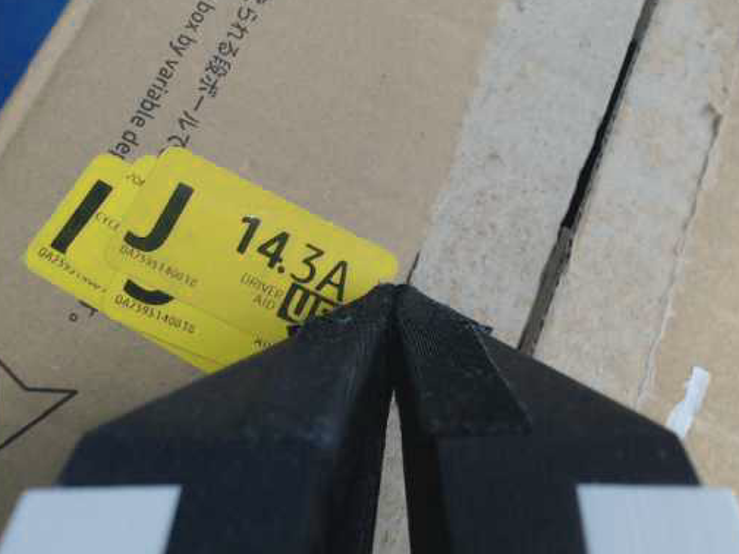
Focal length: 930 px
> Which is nearer to us in this shot, the yellow sticker @ [214, 263] or pixel [101, 491]?
pixel [101, 491]
> Out of the old tape strip @ [543, 139] and pixel [233, 455], which is closer in?
pixel [233, 455]
> What's the z-distance of pixel [651, 208] from the camera?
20.8 cm
